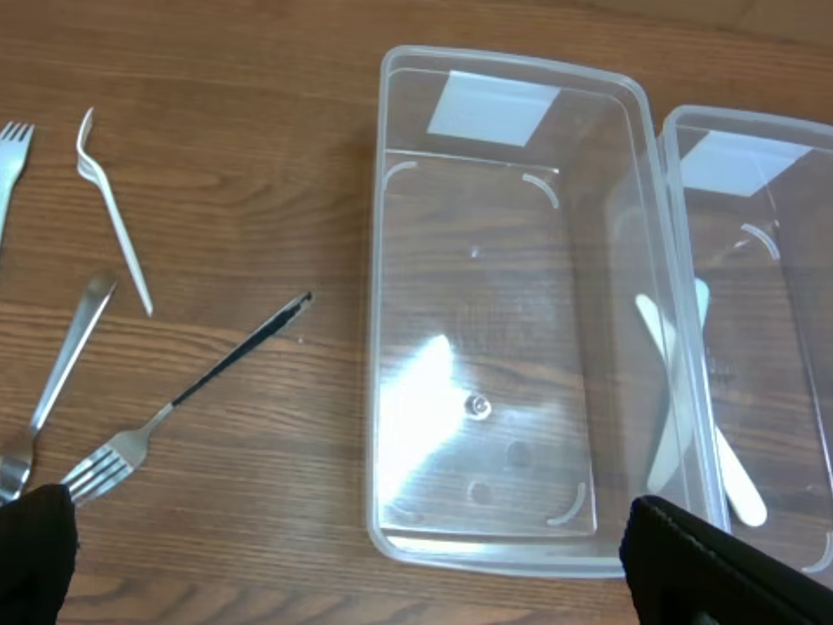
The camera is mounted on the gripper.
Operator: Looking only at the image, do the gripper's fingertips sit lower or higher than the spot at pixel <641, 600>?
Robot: Higher
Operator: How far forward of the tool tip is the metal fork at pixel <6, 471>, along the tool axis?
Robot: 0.191 m
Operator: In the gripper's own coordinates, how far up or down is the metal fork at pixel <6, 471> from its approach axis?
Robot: Down: 0.162 m
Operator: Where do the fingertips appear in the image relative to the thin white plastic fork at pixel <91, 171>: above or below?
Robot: Below
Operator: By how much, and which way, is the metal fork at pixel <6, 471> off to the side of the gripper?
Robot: Left: 0.210 m
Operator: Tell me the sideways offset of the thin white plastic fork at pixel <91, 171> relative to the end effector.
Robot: Left: 0.194 m
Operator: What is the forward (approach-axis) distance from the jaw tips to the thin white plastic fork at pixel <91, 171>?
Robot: 0.348 m
